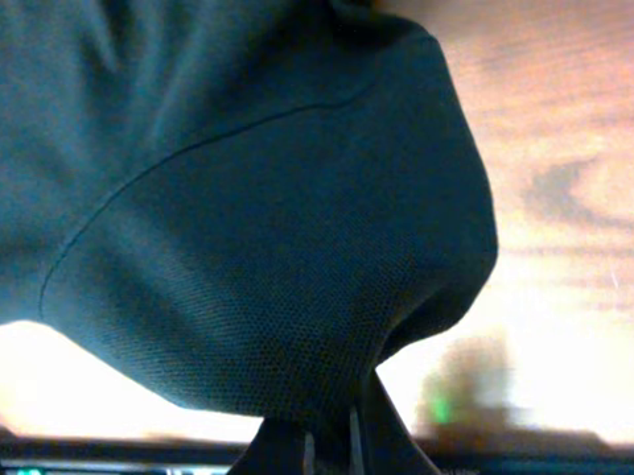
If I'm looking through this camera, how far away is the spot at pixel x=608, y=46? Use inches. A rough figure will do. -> 8 inches.
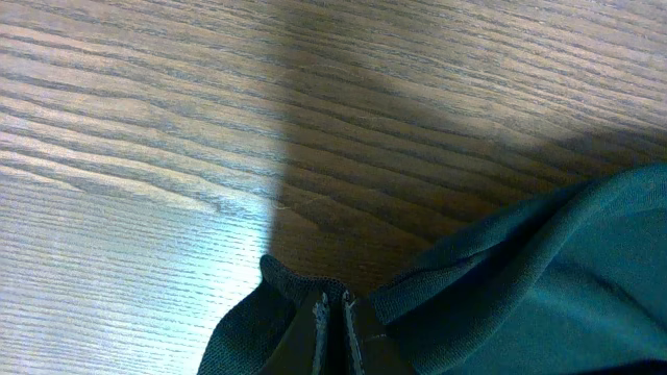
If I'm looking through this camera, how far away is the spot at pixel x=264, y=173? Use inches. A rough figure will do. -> 8 inches.
